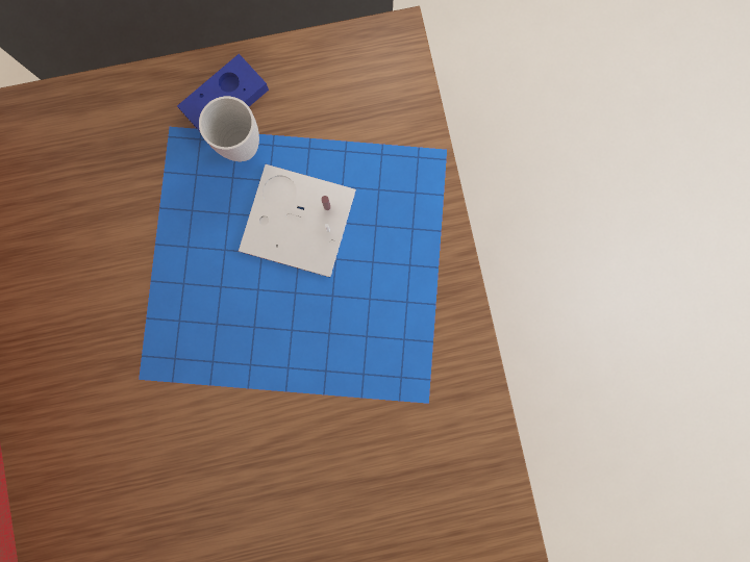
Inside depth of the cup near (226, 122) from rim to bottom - 4.1 inches
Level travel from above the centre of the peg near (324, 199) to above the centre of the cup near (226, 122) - 6.7 inches
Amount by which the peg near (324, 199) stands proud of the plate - 2.0 inches
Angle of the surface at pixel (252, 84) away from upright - 89°
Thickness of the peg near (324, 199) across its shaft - 0.4 inches
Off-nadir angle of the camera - 6°
